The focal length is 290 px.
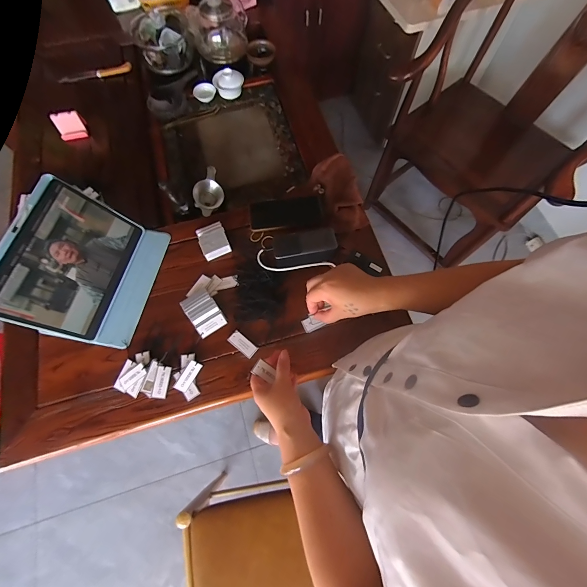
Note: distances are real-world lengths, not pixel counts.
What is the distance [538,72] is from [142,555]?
7.560 feet

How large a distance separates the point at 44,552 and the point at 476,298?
176.9 cm

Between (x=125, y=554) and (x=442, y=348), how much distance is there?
153.8 cm

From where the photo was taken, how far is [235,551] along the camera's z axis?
72.6 centimetres

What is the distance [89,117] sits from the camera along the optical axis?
33.30 inches

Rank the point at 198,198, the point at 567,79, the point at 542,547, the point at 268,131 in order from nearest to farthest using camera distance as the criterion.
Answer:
the point at 542,547, the point at 198,198, the point at 268,131, the point at 567,79

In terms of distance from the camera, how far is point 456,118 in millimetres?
1179

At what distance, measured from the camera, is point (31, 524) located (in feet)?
4.05

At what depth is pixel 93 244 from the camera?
0.61 metres

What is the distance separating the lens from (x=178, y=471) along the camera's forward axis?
1.21 metres

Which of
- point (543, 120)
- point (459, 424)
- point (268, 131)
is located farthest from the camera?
point (543, 120)

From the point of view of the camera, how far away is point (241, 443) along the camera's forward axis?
4.039ft

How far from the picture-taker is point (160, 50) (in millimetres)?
844

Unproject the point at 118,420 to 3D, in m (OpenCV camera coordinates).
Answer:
(-0.328, 0.238, 0.553)

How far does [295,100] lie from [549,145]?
3.338 feet

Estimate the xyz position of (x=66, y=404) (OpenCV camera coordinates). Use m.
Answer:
(-0.433, 0.212, 0.562)

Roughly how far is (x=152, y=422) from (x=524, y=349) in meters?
0.58

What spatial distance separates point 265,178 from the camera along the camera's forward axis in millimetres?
790

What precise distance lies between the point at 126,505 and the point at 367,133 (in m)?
2.25

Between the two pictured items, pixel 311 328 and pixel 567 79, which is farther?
pixel 567 79

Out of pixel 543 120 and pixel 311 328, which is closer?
pixel 311 328

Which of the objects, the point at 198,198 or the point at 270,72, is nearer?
the point at 198,198

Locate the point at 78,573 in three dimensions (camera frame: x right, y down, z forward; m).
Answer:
(-0.830, 1.084, 1.138)
